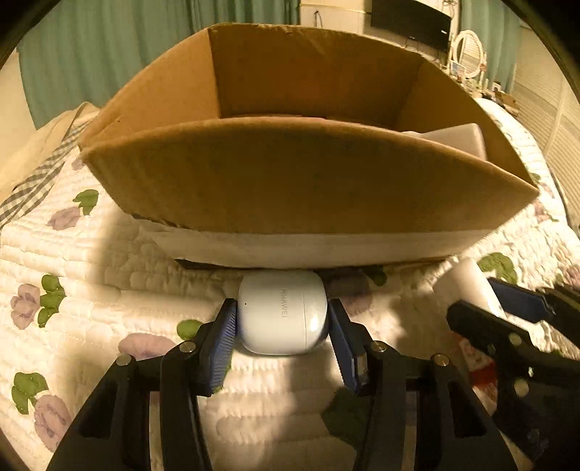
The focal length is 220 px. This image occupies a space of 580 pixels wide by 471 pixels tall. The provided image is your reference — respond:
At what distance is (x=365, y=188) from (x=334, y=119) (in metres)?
0.202

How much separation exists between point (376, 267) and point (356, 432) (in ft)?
0.360

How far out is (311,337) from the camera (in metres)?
0.103

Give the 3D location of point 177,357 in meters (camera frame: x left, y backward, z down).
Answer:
(0.038, -0.068, 0.040)

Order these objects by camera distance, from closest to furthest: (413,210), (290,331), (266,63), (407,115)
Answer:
(413,210), (290,331), (266,63), (407,115)

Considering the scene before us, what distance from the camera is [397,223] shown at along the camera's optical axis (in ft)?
0.265

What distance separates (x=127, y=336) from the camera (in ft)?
0.328

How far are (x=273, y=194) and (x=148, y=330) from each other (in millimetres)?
106

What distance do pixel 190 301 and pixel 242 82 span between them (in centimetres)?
20.5

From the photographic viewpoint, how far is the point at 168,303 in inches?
4.66

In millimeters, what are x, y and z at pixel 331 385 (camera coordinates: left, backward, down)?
(-27, -101, 74)

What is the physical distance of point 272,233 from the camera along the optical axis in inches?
3.38

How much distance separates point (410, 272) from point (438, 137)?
0.101m

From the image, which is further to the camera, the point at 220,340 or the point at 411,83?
the point at 411,83

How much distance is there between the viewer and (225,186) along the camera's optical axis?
0.061 m

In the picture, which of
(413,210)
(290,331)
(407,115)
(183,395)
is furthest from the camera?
(407,115)

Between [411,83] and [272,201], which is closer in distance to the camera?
[272,201]

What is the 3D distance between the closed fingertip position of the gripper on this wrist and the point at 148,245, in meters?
0.101

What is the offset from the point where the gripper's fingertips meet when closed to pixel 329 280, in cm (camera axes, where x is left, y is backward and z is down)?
(-3.1, -1.1, -1.3)

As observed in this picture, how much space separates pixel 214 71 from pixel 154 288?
197 millimetres

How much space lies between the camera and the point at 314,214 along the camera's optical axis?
75 millimetres

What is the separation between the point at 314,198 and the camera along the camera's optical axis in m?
0.067

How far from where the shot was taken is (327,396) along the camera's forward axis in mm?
97

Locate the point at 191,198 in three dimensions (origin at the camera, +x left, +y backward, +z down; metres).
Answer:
(0.028, -0.065, -0.015)

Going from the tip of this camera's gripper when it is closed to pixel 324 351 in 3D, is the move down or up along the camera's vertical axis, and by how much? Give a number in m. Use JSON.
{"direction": "down", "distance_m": 0.023}

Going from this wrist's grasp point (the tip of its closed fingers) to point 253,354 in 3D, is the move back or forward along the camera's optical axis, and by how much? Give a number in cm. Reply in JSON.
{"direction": "back", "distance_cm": 2.0}

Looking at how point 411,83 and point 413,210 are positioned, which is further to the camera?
point 411,83
